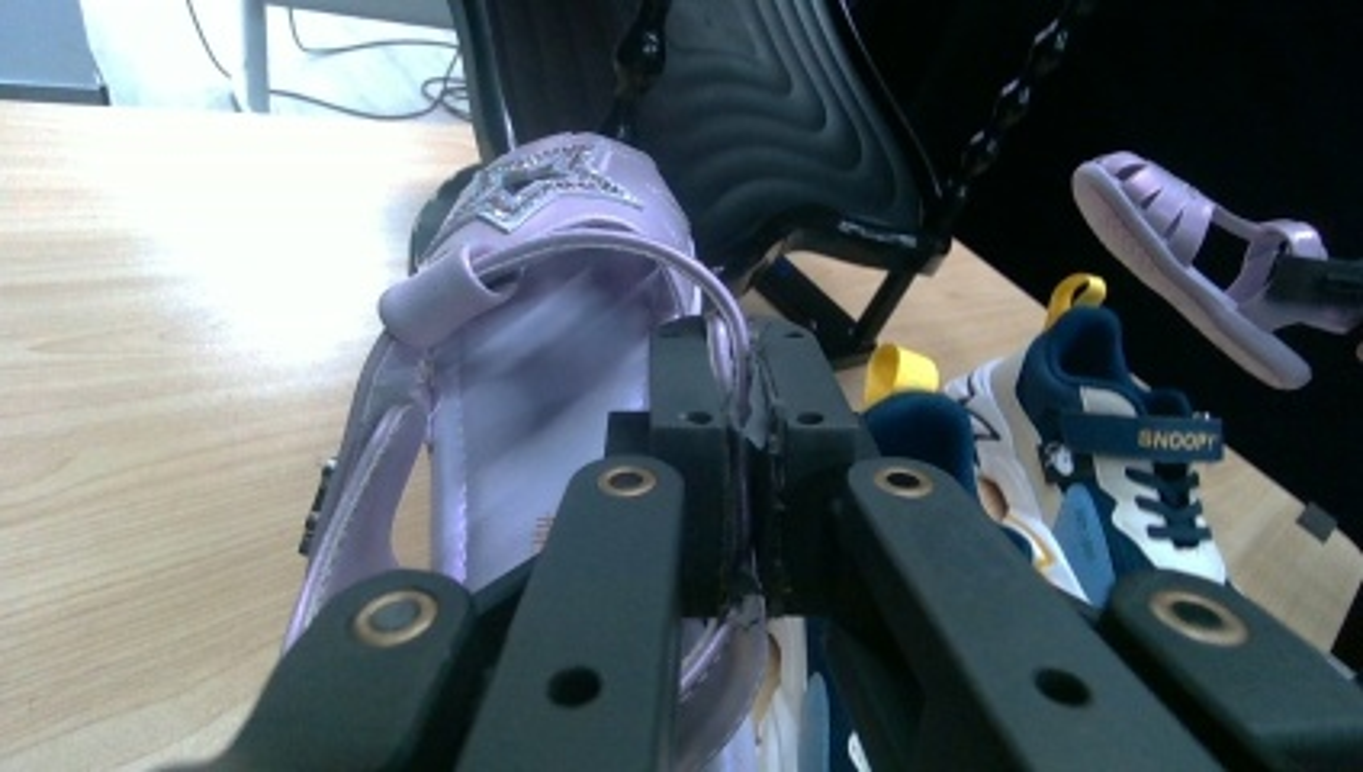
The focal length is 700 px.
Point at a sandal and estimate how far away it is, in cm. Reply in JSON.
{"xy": [1152, 217], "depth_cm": 39.9}
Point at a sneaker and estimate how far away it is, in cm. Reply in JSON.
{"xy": [1091, 442], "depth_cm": 34.3}
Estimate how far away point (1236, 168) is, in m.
1.116
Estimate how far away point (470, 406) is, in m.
0.123
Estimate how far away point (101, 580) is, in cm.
21.7
